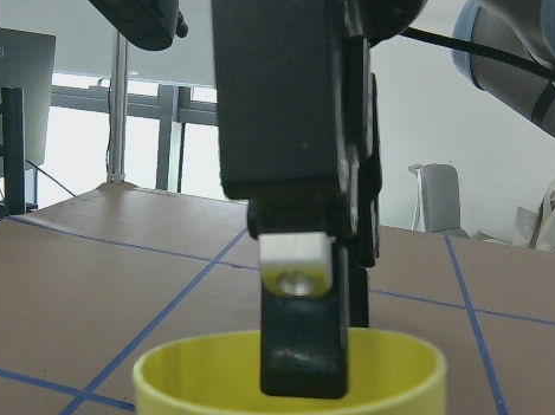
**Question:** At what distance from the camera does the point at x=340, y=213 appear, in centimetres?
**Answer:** 14.3 centimeters

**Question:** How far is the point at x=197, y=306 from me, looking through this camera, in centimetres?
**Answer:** 73.0 centimeters

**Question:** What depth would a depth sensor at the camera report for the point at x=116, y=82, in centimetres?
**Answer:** 123.1 centimeters

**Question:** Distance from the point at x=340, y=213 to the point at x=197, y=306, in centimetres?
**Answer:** 61.4 centimeters

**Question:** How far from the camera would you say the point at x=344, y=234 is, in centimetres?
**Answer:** 14.8 centimeters

